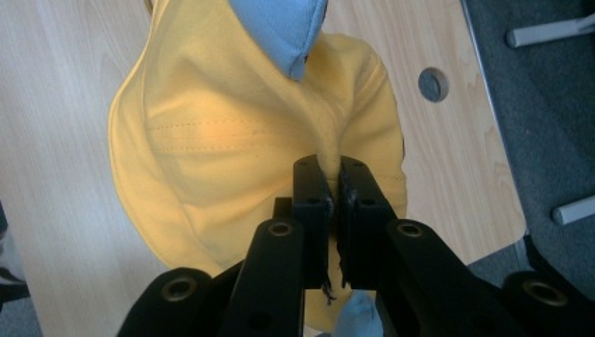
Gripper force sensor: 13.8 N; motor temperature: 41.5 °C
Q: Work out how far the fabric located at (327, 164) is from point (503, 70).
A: About 1.437 metres
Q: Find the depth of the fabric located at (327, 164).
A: About 0.107 metres
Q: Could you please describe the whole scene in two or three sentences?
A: A black two-fingered gripper is pinching a yellow fabric item with blue parts, which lies on a light wooden tabletop. The tabletop has a round hole near its right side. Beyond its edge, a dark carpeted floor and pale metal legs can be seen.
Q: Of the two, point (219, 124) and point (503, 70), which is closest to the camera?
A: Point (219, 124)
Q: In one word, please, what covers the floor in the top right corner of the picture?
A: Carpet
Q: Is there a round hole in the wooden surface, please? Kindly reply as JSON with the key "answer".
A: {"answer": "yes"}
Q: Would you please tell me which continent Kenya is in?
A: Kenya is in Africa.
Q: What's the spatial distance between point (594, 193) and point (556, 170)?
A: About 0.222 metres
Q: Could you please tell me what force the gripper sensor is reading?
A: It reads 13.8 N.
